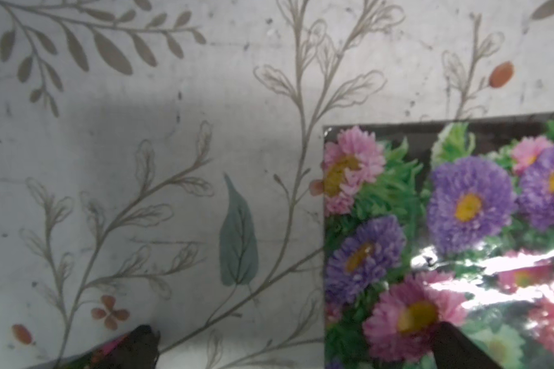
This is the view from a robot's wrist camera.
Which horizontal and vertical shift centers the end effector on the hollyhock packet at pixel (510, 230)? Right by 72 millimetres, up by 34 millimetres.
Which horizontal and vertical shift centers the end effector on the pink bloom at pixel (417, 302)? Right by 44 millimetres, up by 11 millimetres.
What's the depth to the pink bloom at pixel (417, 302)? About 95 millimetres.
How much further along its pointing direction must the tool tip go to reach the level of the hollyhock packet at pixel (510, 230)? About 12 millimetres.
